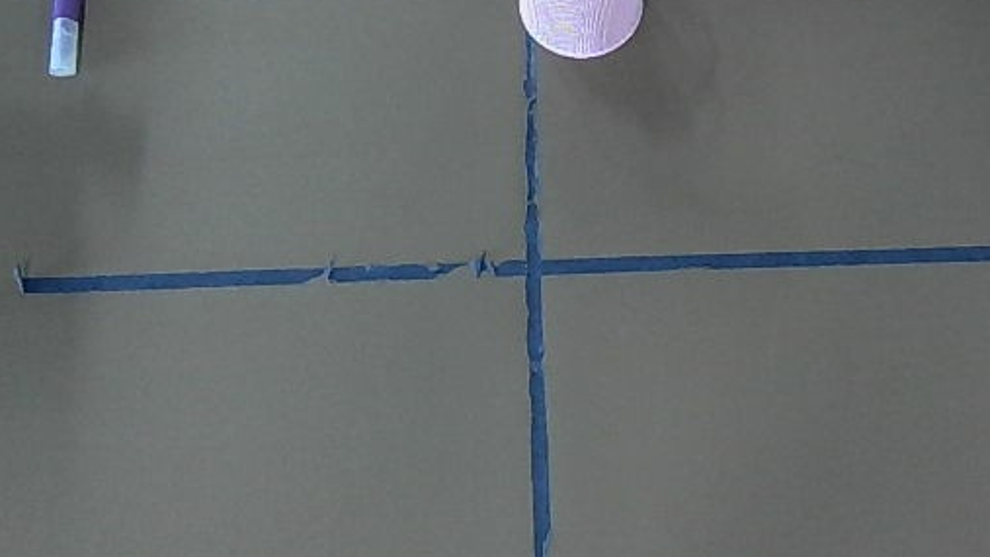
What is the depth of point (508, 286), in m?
0.83
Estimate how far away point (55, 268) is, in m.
0.82
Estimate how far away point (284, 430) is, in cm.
78.7
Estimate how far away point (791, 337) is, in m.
0.82
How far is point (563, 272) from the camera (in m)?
0.83
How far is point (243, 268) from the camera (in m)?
0.83
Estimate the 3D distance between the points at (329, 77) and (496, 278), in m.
0.18
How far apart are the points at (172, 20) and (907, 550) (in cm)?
56.7
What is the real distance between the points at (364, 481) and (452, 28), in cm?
29.6
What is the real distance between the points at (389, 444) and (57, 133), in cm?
29.5
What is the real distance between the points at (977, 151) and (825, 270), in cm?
13.3
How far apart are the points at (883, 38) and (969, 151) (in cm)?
9.5
